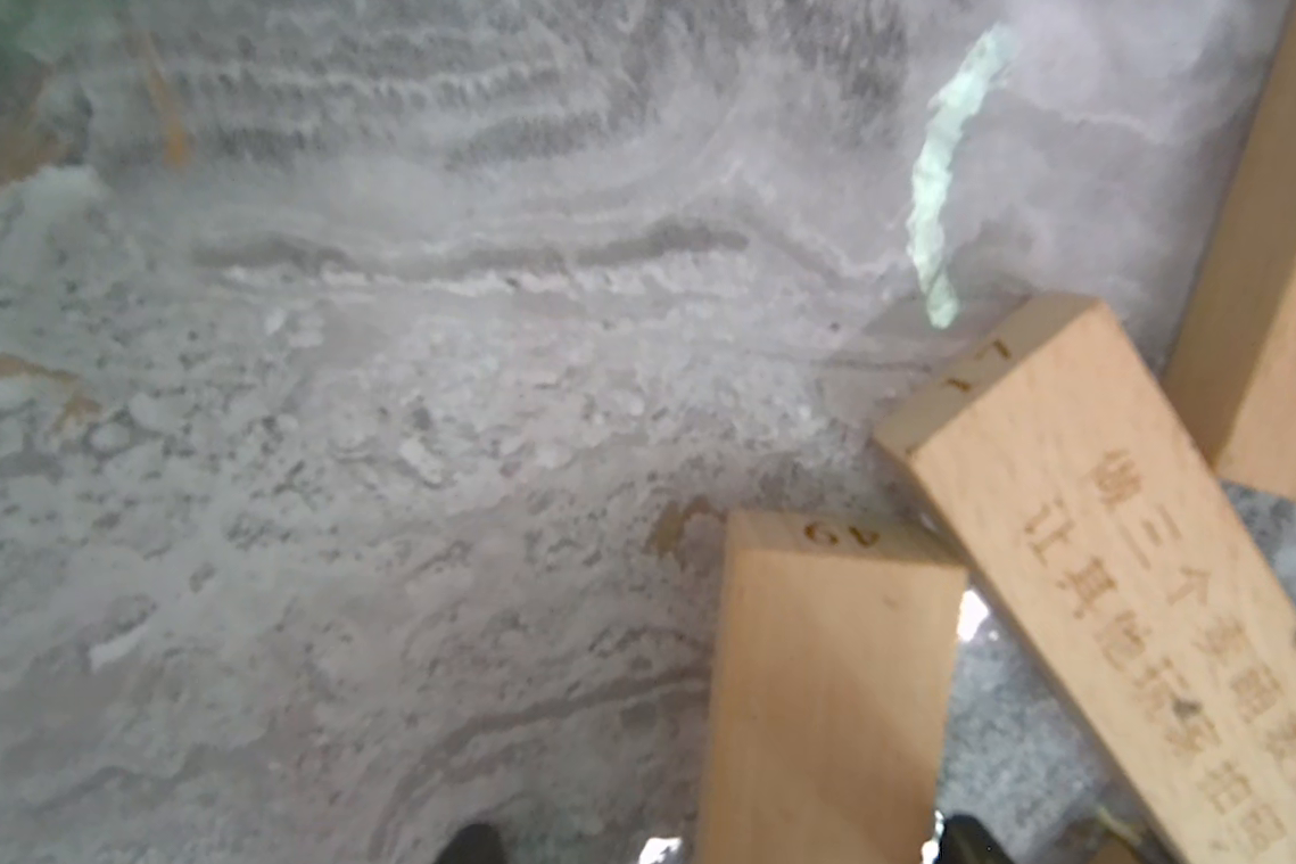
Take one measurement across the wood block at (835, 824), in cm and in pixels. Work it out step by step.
Physical size ≈ 2.5 cm
Opposite edges: (701, 811), (929, 834)
Size in the image = sqrt((929 - 701)^2 + (834 - 811)^2) = 229 px
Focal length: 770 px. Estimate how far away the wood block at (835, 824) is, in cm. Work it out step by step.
Distance = focal length * physical size / size in the image = 770 * 2.5 / 229 = 8.4 cm
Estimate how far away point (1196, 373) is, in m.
0.09
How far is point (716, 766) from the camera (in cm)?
8.2
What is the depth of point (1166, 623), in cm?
8.1
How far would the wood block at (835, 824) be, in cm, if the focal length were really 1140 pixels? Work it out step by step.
Distance = focal length * physical size / size in the image = 1140 * 2.5 / 229 = 12.4 cm
